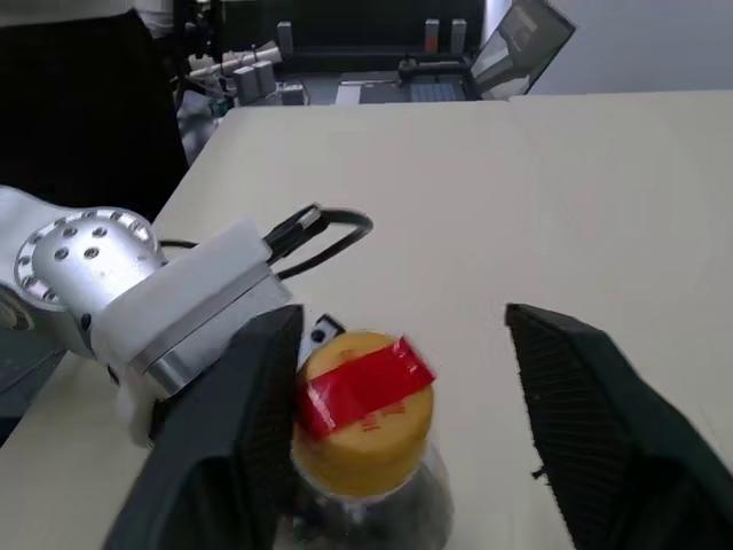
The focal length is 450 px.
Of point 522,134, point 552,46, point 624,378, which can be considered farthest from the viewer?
point 552,46

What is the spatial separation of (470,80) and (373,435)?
1091 mm

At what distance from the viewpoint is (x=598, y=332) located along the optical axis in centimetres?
7.9

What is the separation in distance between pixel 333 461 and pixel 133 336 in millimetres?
75

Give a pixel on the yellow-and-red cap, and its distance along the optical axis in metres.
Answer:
[363,397], 0.087 metres

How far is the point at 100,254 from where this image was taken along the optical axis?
0.656 feet

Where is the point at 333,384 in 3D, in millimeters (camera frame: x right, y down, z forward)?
(-5, 21, 88)

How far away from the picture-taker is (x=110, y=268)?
0.196m

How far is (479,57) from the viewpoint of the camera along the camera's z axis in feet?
3.423

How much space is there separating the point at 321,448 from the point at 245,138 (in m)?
0.609

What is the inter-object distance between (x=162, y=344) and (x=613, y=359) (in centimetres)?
11.5

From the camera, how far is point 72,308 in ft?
0.632

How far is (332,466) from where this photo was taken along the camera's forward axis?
0.086m

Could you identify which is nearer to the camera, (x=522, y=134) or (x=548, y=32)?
(x=522, y=134)

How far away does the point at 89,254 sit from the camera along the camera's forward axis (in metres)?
0.201

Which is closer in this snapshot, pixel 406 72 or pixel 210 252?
pixel 210 252

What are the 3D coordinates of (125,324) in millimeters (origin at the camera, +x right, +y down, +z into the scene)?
(-66, 14, 128)

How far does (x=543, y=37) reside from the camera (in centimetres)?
88.7
